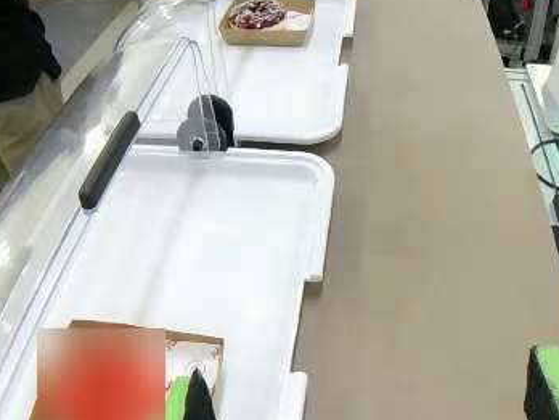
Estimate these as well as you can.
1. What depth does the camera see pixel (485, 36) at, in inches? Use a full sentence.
Pixel (485, 36) lies at roughly 35.6 in from the camera.
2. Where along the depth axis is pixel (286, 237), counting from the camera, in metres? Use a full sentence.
Along the camera's viewing axis, pixel (286, 237) is 0.591 m out.
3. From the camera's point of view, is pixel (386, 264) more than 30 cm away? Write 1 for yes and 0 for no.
1
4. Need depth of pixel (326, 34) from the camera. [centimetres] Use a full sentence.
The range from the camera to pixel (326, 34) is 89.7 cm.
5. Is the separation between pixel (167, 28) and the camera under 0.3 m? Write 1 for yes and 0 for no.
0
